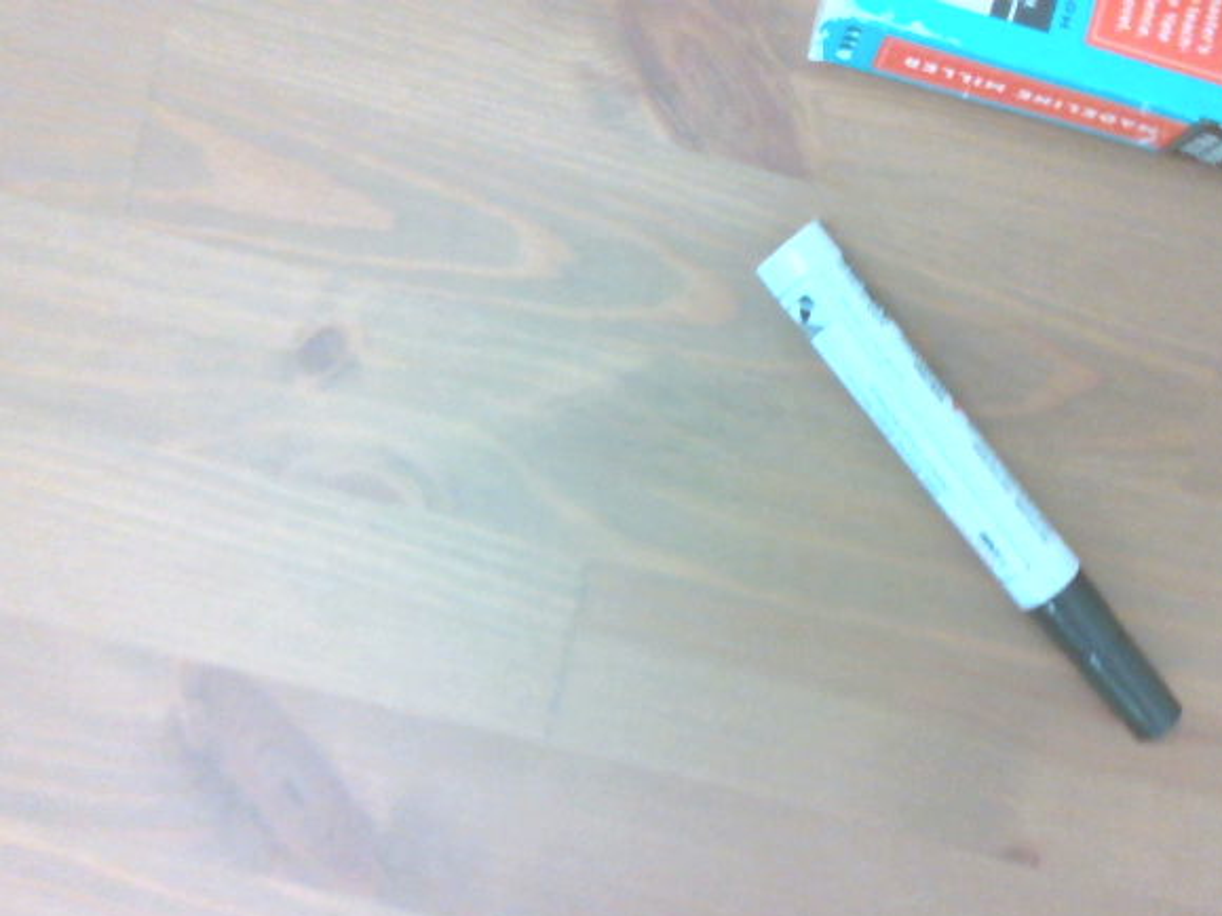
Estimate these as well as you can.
Q: Longest side of the marker at pixel (x=950, y=465) — how long in m?
A: The longest side of the marker at pixel (x=950, y=465) is approximately 0.140 meters.
Q: How much jaw opening does the marker at pixel (x=950, y=465) require in m?
A: A grasp on the marker at pixel (x=950, y=465) requires a jaw opening of about 0.016 meters.
Q: How far does the marker at pixel (x=950, y=465) lie from the point of view of this shot in m?
A: The distance from the camera to the marker at pixel (x=950, y=465) is 0.278 meters.
